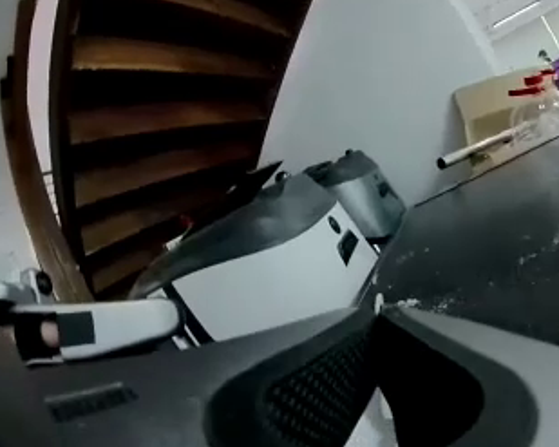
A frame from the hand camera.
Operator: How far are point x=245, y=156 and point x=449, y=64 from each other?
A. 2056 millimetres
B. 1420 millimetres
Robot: B.
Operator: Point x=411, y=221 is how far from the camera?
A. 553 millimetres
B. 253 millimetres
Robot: A.
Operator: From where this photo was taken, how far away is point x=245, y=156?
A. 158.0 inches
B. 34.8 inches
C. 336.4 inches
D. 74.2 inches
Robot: D.
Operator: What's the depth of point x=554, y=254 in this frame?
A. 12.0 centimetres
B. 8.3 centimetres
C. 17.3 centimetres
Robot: C.
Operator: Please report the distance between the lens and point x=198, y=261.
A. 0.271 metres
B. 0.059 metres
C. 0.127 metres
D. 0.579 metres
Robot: D.
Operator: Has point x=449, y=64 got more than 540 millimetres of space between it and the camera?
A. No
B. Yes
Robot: B.
